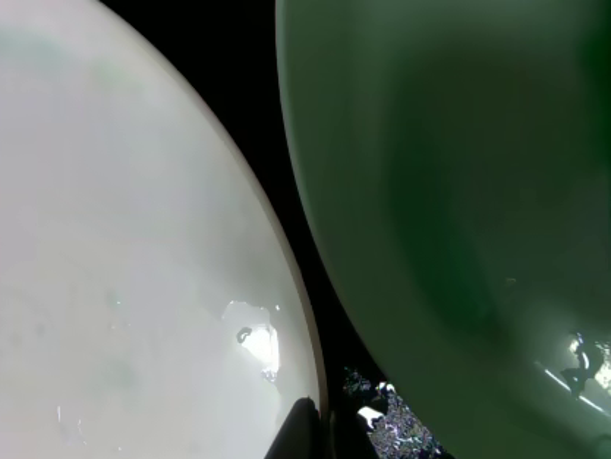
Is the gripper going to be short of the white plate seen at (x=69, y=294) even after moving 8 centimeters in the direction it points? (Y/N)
N

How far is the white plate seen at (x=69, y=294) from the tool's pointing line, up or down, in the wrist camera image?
Up 1.4 centimeters

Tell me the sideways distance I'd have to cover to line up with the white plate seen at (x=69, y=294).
Left 6.2 centimeters

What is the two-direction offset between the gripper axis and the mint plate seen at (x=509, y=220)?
Right 3.5 centimeters, up 4.2 centimeters

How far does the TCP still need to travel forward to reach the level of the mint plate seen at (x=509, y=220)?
0.9 centimeters

